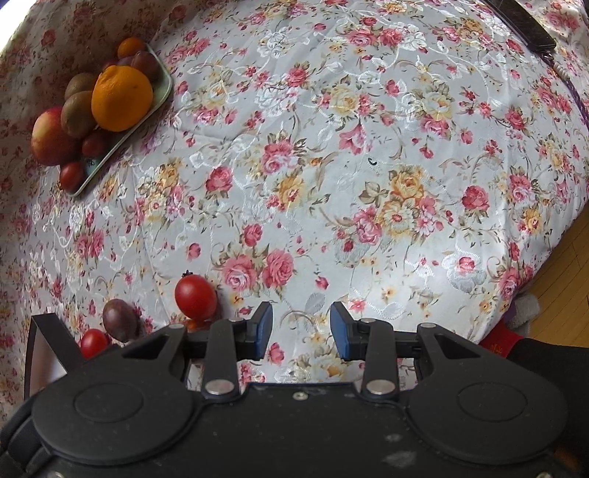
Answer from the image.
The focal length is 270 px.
Does the camera see the spot at (143, 350) from a shorter distance than the spot at (108, 235)?
[A] No
[B] Yes
-> [B] Yes
At what distance from the camera does the spot at (446, 50) appear?
[A] 14 centimeters
[B] 19 centimeters
[C] 28 centimeters
-> [B] 19 centimeters
How far into the scene is the spot at (122, 50), counting from the camera?
[A] 40 centimeters
[B] 21 centimeters
[C] 11 centimeters
[D] 6 centimeters
-> [B] 21 centimeters
